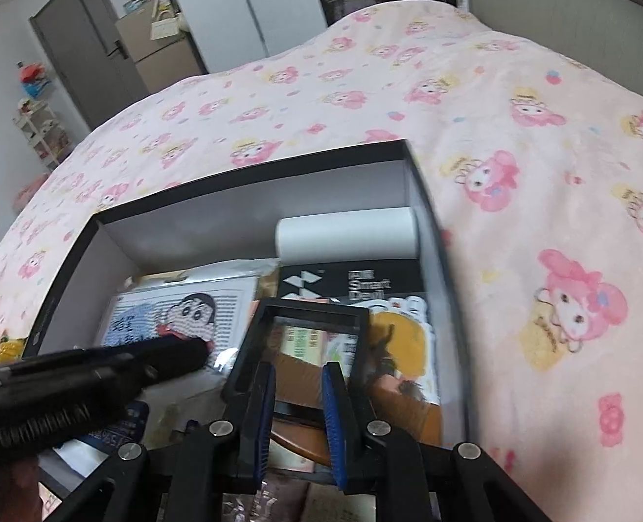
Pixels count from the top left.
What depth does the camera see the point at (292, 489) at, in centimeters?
The point at (292, 489) sits about 10.6cm away.
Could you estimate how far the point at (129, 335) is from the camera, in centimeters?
21.7cm or so.
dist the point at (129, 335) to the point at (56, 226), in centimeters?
I'd say 53.7cm.
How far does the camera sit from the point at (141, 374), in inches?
I'd say 3.8in.
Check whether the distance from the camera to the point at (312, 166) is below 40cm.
Yes
